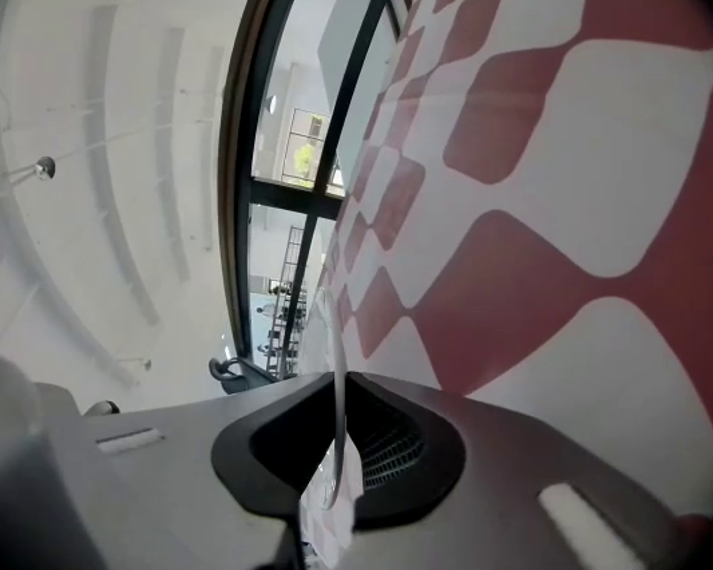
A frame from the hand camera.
[request] What depth would a depth sensor at the camera report for the surface at [435, 183]?
[reply] 12.9 centimetres
[request] Could you work out the distance between the surface at [442, 197] and the surface at [372, 296]?
[reply] 11.8 centimetres
[request] Distance of the surface at [464, 257] from the lens?
[reply] 10.4 centimetres
